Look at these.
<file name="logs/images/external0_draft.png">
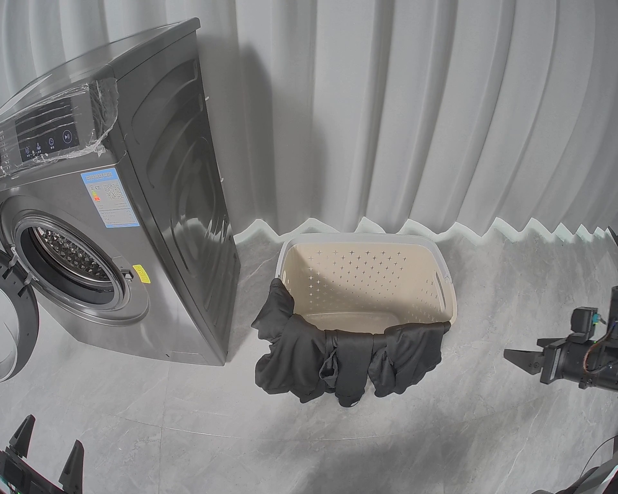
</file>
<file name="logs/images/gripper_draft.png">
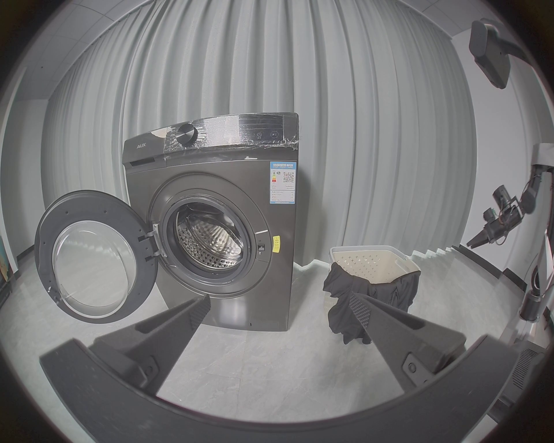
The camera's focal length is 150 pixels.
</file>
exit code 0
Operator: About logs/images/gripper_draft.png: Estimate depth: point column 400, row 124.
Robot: approximately 746 mm
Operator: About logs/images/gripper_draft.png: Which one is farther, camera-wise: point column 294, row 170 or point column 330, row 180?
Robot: point column 330, row 180
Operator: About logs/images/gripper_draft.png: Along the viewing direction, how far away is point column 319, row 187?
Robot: approximately 962 mm
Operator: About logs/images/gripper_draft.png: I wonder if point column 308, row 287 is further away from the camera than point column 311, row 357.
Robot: yes
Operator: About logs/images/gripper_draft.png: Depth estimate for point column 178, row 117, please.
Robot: approximately 762 mm
